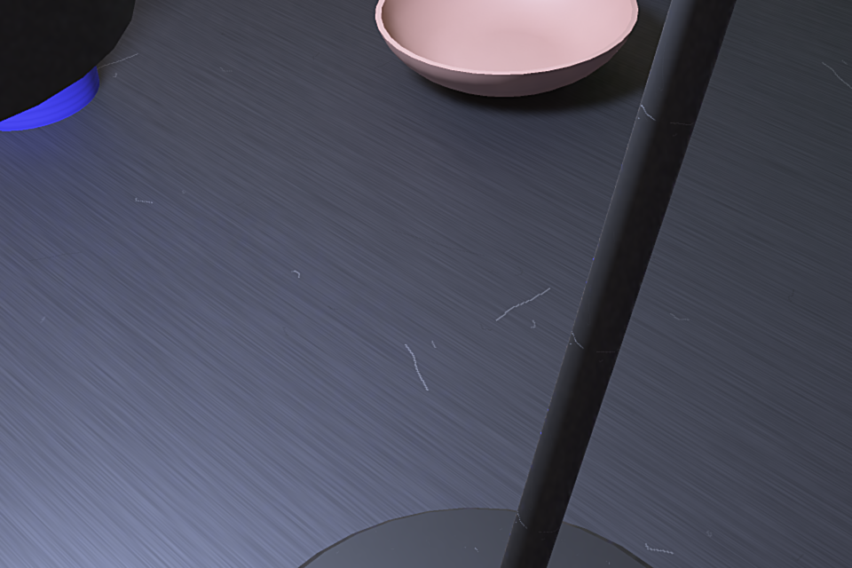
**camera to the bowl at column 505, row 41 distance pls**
72.5 cm

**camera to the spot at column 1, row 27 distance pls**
19.8 cm

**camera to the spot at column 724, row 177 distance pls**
62.3 cm

